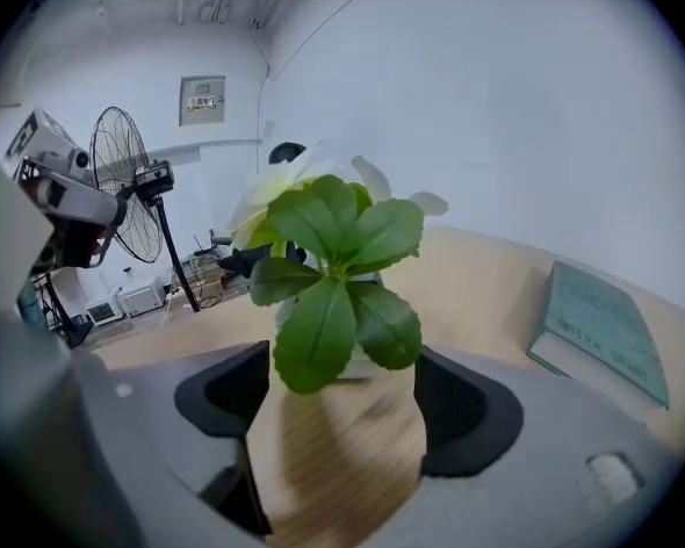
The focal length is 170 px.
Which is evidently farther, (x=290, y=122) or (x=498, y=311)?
(x=290, y=122)

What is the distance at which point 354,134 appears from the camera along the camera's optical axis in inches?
29.03

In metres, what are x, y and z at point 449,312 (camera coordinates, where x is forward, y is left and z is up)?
(0.172, -0.116, -0.043)

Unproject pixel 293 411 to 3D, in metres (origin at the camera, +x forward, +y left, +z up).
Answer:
(0.096, 0.032, -0.090)

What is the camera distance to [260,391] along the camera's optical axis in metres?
0.073

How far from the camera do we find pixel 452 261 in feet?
0.951

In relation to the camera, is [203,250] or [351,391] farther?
[203,250]

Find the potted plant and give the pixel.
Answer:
[338,285]

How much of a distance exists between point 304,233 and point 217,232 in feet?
6.574

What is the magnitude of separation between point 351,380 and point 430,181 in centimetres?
70.3

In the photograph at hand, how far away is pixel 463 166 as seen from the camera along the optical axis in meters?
0.460

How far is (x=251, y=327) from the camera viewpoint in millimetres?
163

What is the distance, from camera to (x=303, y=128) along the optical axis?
1.005 m

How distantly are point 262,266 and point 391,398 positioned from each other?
0.376 feet

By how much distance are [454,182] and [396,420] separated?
2.243ft

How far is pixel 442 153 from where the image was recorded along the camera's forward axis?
494mm

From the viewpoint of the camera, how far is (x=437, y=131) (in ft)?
1.549

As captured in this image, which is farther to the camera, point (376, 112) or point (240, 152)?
point (240, 152)
